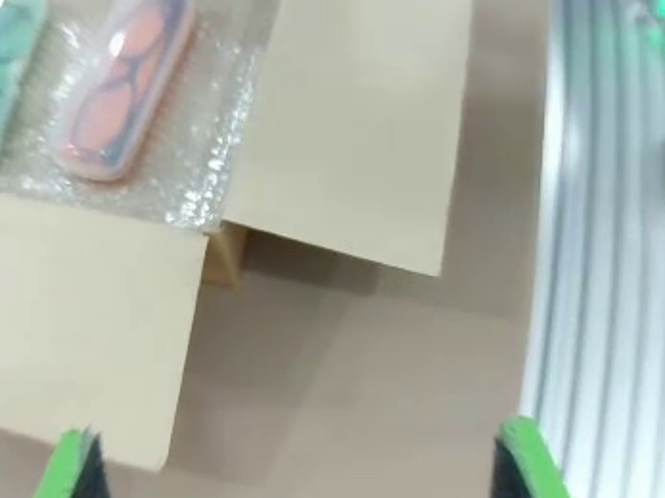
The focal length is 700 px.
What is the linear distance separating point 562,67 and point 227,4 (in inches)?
14.66

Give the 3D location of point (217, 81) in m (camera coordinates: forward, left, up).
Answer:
(0.496, 0.084, 0.123)

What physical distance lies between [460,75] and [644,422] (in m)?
0.362

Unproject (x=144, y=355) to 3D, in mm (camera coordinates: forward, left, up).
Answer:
(351, 98, -56)

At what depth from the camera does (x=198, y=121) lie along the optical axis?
483mm

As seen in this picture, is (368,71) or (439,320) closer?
(368,71)

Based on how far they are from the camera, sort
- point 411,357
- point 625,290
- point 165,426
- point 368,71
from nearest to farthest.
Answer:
point 165,426, point 368,71, point 411,357, point 625,290

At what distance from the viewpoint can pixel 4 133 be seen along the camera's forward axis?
0.468 m

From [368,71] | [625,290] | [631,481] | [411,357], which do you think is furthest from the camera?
[625,290]

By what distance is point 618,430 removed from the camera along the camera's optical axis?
564 millimetres

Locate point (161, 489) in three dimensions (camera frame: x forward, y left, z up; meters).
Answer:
(0.403, 0.104, -0.149)

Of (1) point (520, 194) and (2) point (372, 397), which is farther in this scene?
(1) point (520, 194)

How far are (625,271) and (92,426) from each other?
0.494 meters

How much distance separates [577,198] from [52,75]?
48.4 centimetres

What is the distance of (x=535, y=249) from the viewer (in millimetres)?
464

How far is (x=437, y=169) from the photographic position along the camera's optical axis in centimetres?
38.9

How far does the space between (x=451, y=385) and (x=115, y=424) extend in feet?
0.679

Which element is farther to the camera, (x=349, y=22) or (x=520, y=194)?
(x=520, y=194)

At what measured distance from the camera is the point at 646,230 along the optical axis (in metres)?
0.636

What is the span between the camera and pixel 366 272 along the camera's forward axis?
0.456m

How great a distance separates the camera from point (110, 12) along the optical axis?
0.517m

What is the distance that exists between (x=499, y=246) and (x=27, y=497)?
1.162 feet

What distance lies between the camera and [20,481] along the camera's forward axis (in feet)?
1.309
